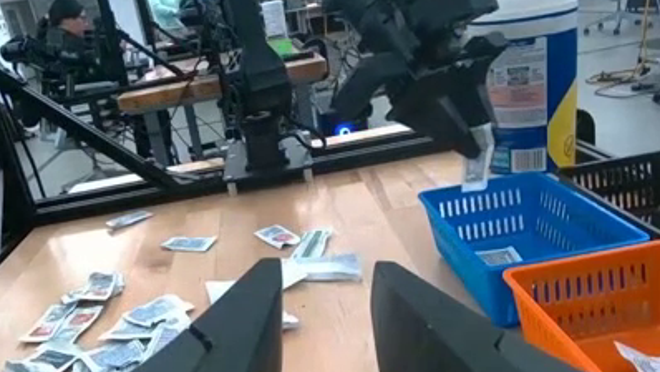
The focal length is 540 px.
Which sits in front relative to the camera, the surface at (630, 122) or the surface at (551, 161)?
(a) the surface at (630, 122) (b) the surface at (551, 161)
b
Not the pixel distance, the real one: how far is the surface at (38, 183) from the surface at (305, 163)?
(a) 112 mm (b) 203 mm (c) 61 mm (d) 368 mm
d
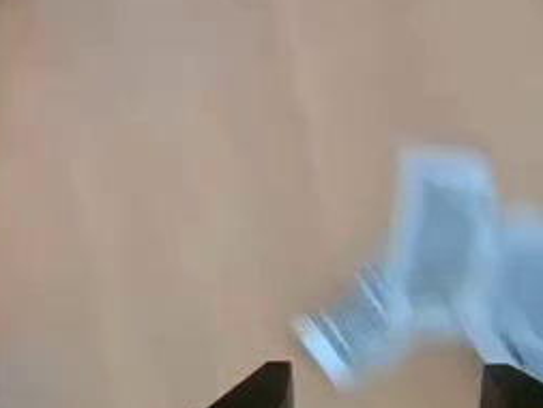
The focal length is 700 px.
Not the pixel distance, the real one: how far is the surface at (524, 187) from the surface at (114, 368)?
(a) 163 mm (b) 314 mm
a
